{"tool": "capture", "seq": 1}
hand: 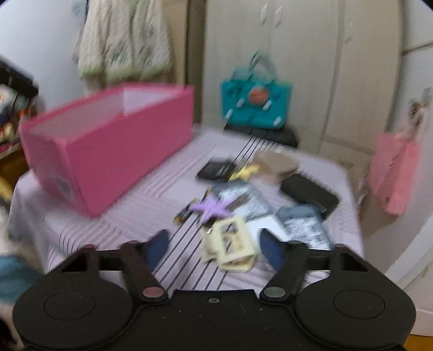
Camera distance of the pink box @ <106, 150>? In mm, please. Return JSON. {"result_mm": 223}
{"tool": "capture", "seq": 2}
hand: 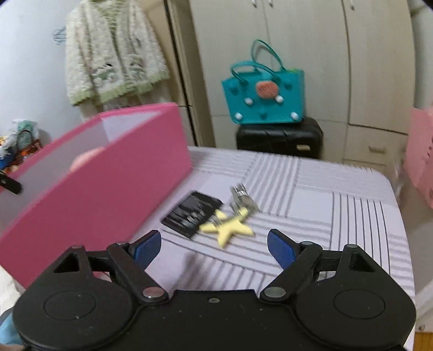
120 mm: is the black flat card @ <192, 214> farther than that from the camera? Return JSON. {"result": true}
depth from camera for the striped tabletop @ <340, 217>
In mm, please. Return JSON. {"result_mm": 210}
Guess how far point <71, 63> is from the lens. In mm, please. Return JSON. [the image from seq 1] {"result_mm": 1128}
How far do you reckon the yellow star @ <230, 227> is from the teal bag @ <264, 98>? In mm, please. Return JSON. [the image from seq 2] {"result_mm": 648}
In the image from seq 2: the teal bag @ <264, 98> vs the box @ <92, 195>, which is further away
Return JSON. {"result": "teal bag"}
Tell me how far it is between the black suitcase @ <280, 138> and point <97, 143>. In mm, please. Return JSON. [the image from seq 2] {"result_mm": 638}
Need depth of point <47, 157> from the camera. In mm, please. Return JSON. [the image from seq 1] {"result_mm": 196}
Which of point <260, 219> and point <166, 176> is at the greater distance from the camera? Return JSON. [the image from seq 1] {"result": "point <166, 176>"}
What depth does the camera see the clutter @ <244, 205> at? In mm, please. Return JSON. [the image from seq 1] {"result_mm": 267}
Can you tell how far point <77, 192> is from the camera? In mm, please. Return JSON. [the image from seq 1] {"result_mm": 199}
